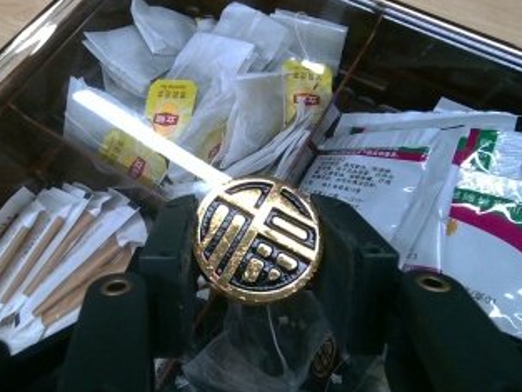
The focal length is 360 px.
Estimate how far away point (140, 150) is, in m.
0.17
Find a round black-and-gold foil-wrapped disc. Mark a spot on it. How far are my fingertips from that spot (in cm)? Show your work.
Where the fingertips would meet: at (251, 217), depth ~ 11.2 cm
Round black-and-gold foil-wrapped disc: at (255, 236), depth ~ 8.7 cm
Ahead = object depth - fingertip depth = 8.7 - 11.2 = -2.5 cm
Right of the fingertips ~ -0.1 cm
Down from the fingertips ~ 0.3 cm
Straight-line distance = sqrt(ahead**2 + right**2 + down**2) = sqrt((-2.5)**2 + (-0.1)**2 + 0.3**2) = 2.5 cm
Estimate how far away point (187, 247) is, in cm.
8.1
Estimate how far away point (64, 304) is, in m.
0.14
